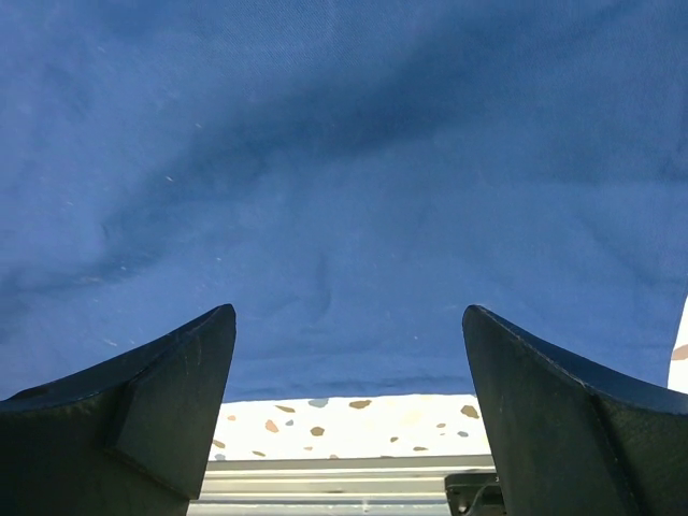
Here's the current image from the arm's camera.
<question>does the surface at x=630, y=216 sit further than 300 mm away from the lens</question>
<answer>no</answer>
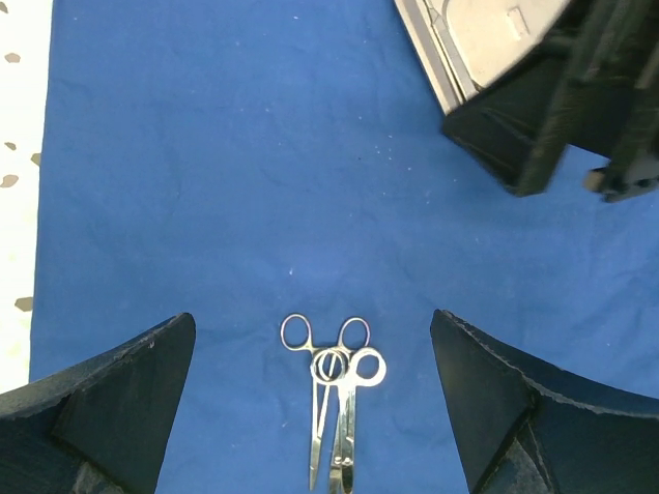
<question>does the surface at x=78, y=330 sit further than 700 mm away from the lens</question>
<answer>no</answer>
